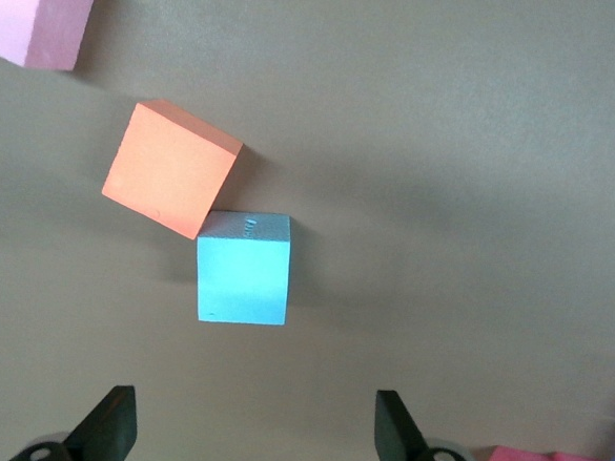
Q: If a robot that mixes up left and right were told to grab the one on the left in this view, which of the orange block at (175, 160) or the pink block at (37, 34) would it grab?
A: the orange block
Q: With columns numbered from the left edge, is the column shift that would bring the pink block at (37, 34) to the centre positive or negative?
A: positive
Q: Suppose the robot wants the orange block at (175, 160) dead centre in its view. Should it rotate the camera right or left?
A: left
